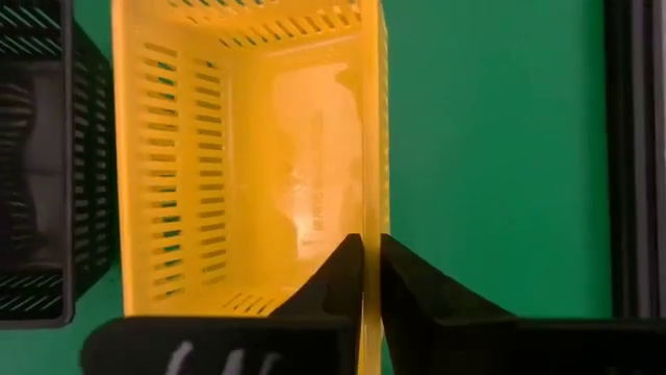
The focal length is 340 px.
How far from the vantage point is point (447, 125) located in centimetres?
21.2

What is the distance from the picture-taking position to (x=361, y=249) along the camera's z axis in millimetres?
91

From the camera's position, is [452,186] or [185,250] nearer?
[185,250]

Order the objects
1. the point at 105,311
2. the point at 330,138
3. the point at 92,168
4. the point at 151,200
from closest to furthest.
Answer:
1. the point at 151,200
2. the point at 330,138
3. the point at 92,168
4. the point at 105,311

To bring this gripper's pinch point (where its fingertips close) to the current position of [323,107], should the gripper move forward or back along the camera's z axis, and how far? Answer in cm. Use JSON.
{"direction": "forward", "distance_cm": 4.7}

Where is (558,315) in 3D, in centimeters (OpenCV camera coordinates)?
(14.5, 8.2, 21.7)

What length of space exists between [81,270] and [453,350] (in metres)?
0.189

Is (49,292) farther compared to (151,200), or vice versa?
(49,292)

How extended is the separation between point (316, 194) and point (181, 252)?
6.4 cm

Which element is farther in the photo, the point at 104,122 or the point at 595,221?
the point at 595,221

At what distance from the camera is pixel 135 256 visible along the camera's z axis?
0.125 m

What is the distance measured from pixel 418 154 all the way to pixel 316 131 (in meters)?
0.082

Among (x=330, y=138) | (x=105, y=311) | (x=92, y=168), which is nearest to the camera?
(x=330, y=138)

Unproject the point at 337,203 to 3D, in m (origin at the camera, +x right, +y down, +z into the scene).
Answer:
(0.001, 0.007, 0.155)

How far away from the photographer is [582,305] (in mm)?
218

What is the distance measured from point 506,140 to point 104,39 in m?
0.256

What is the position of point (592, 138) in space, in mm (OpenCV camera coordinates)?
(167, -33, 216)

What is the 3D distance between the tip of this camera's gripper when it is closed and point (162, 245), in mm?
85

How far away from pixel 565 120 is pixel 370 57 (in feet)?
0.609

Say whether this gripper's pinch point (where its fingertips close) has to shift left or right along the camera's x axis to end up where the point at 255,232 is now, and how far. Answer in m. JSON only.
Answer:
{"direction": "left", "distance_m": 0.050}

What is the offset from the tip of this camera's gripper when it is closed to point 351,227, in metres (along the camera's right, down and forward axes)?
(-0.003, -0.001, 0.044)

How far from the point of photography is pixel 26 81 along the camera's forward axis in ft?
0.641

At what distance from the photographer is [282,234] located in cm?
16.3

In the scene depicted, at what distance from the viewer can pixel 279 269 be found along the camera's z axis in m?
0.164

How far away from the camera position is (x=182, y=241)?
14.5 cm

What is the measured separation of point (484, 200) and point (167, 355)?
21.2 cm

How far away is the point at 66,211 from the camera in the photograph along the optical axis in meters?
0.157
